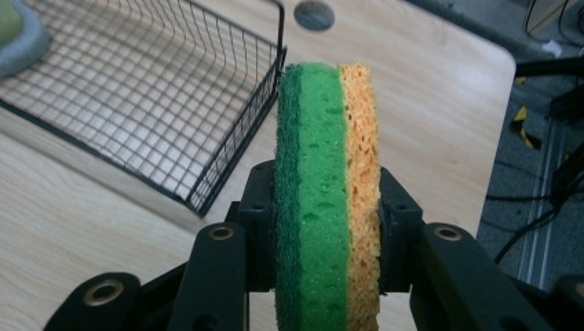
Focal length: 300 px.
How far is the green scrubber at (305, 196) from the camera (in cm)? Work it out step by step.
Physical span ~ 1.9 cm
Edge pixels: (276, 197), (346, 196)
Span in the image = sqrt((346 - 276)**2 + (197 - 196)**2) = 70 px
Depth = focal length * physical span / span in the image = 300 * 1.9 / 70 = 8.1 cm
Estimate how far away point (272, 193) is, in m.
0.086
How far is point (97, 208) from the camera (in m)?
0.253
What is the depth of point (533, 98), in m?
1.127
